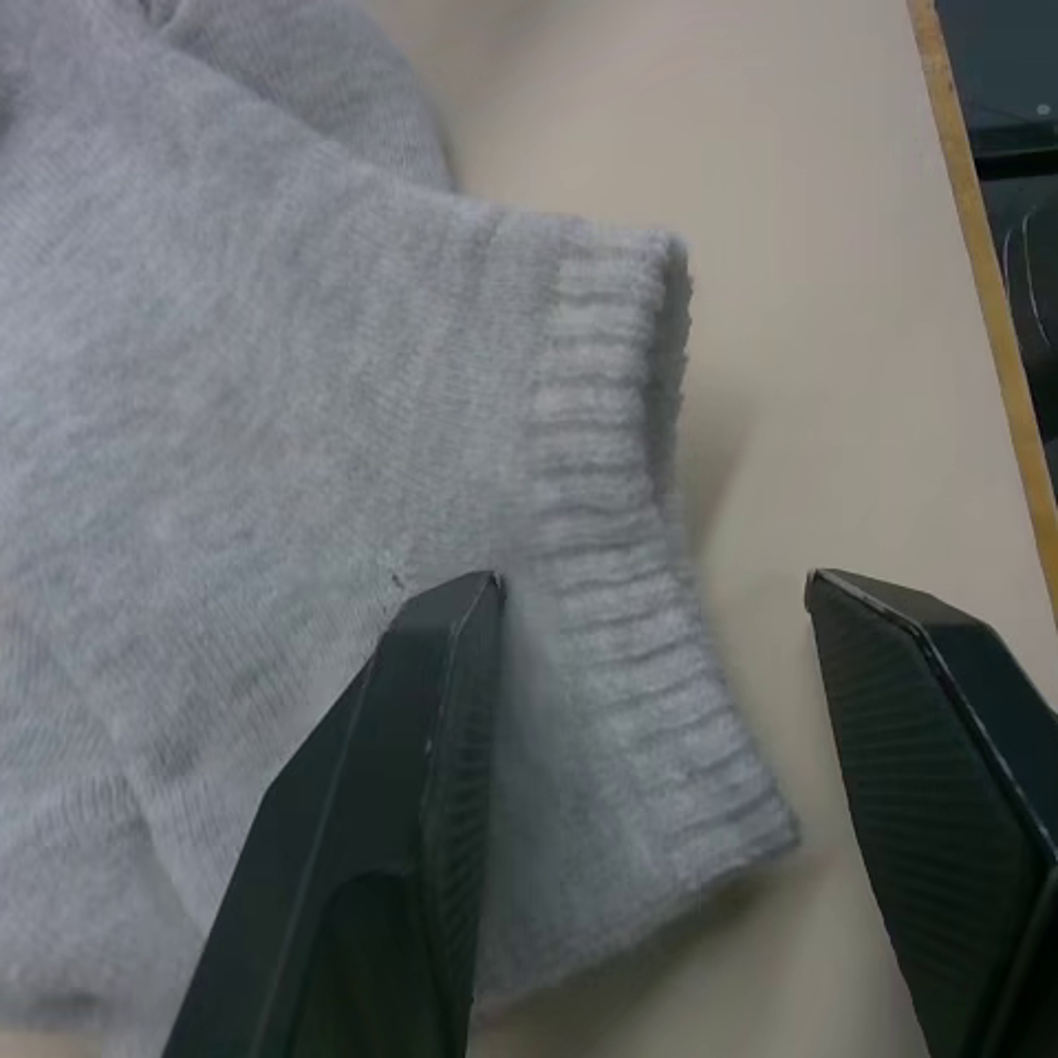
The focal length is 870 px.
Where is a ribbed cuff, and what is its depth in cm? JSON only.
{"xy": [616, 571], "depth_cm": 9.3}
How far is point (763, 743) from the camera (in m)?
0.099
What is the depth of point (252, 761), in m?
0.092
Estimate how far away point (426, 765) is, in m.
0.065
